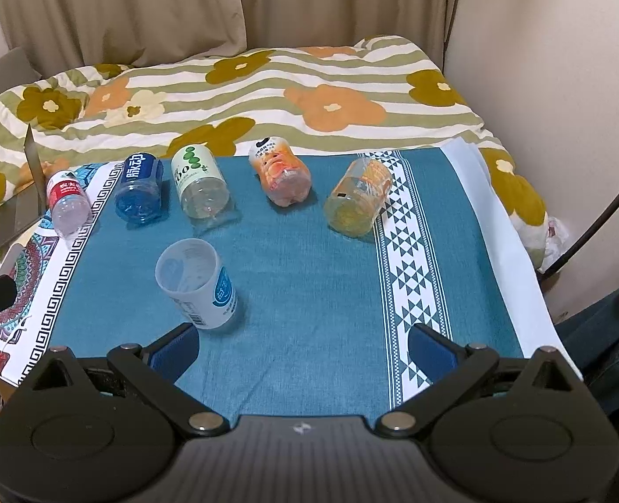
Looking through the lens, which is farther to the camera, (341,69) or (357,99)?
(341,69)

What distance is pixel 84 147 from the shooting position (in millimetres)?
853

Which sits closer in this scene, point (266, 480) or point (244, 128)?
point (266, 480)

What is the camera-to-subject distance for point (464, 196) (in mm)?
412

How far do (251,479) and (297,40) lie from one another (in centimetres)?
158.9

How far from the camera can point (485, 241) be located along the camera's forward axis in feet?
1.117

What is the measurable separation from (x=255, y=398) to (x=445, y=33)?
4.983 ft

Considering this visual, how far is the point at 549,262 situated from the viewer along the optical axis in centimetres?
60.8

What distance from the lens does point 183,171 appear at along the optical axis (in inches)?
14.49

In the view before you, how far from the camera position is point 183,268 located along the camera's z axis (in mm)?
286

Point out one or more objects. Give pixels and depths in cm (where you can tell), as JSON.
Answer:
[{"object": "teal cloth", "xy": [296, 286], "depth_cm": 33.9}, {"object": "translucent plastic cup", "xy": [197, 284]}, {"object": "flowered quilt", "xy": [252, 88], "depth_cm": 89.4}]

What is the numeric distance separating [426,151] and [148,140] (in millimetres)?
759

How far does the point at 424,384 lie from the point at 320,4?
1491 mm

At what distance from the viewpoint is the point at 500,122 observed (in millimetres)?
909

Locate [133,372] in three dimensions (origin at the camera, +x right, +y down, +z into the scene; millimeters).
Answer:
(-45, 31, 71)

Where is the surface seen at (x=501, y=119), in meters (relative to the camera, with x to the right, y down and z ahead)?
(0.652, -0.445, 0.904)

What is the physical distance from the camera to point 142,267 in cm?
35.7

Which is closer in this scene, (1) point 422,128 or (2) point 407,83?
(1) point 422,128
